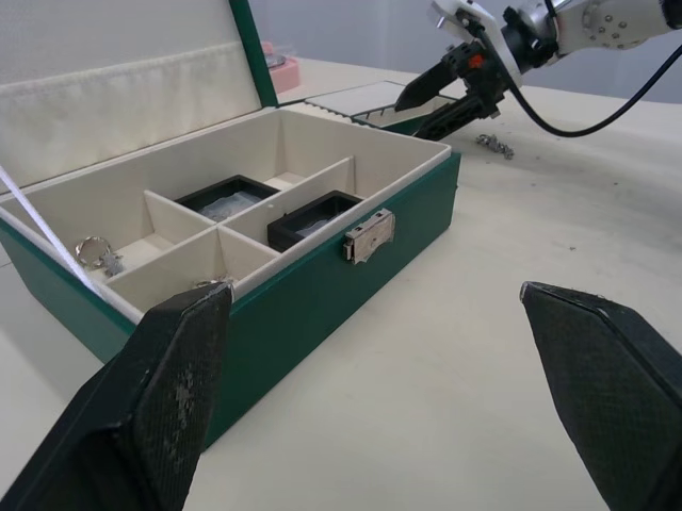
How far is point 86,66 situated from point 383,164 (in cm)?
21.1

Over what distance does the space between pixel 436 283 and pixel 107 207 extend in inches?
8.45

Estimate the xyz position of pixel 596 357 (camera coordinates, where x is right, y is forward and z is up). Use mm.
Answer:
(44, 72, -18)

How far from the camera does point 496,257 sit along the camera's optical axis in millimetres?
284

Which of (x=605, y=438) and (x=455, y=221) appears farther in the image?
(x=455, y=221)

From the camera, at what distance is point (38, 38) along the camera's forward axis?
0.25m

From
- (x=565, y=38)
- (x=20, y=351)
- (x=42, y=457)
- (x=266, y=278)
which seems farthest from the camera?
(x=565, y=38)

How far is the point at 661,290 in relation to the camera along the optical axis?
0.25 m

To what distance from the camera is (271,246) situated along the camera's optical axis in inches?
10.97

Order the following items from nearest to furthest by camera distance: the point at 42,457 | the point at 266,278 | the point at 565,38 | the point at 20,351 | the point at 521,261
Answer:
the point at 42,457
the point at 266,278
the point at 20,351
the point at 521,261
the point at 565,38

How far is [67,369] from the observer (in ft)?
0.68

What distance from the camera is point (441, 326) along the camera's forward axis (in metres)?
0.23

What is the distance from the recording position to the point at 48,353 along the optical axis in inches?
8.56

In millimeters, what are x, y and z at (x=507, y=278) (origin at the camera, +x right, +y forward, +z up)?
(105, 264, -15)

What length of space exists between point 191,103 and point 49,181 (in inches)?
4.80

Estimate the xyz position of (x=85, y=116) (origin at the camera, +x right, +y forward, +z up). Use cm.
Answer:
(-16.7, 27.2, 9.1)

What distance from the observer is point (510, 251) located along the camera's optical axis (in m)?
0.29

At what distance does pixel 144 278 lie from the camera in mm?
214

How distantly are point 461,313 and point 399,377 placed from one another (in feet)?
0.20

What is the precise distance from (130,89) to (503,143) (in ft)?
1.20

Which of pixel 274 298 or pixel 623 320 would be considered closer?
pixel 623 320

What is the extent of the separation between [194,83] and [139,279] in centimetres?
18.9

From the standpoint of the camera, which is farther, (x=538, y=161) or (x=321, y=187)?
(x=538, y=161)
